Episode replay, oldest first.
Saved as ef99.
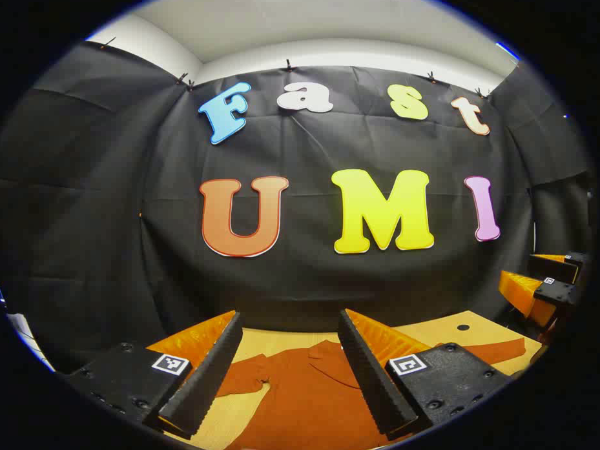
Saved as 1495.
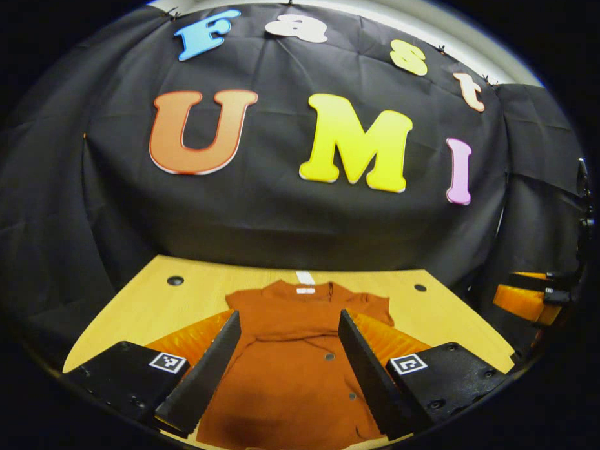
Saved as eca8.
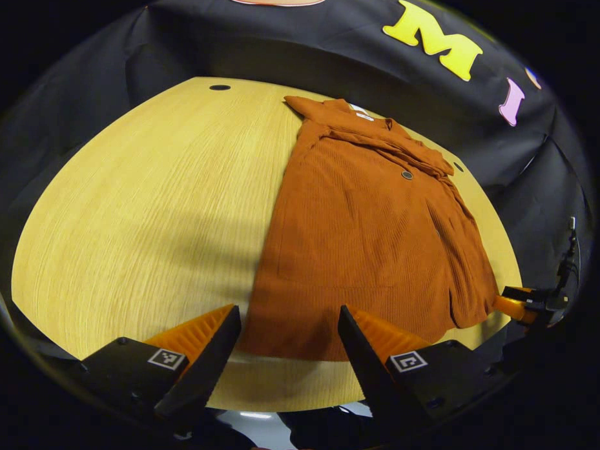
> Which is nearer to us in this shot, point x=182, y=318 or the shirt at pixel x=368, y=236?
point x=182, y=318
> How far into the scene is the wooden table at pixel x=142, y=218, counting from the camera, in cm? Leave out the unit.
15.1
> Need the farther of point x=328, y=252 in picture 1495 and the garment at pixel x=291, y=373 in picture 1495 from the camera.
point x=328, y=252 in picture 1495
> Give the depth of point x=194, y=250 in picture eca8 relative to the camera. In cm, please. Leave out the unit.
15.3
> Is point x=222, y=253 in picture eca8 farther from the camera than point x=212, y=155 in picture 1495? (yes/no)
No
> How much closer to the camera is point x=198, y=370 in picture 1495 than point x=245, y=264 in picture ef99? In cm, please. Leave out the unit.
59.4
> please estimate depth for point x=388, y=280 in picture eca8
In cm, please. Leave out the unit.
18.5
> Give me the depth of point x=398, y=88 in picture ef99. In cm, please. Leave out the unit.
69.4
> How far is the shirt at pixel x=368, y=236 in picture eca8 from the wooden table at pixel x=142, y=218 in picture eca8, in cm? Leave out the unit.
22.7
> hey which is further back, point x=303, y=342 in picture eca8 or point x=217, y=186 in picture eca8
point x=217, y=186 in picture eca8
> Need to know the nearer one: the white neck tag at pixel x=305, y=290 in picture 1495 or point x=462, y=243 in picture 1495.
white neck tag at pixel x=305, y=290 in picture 1495
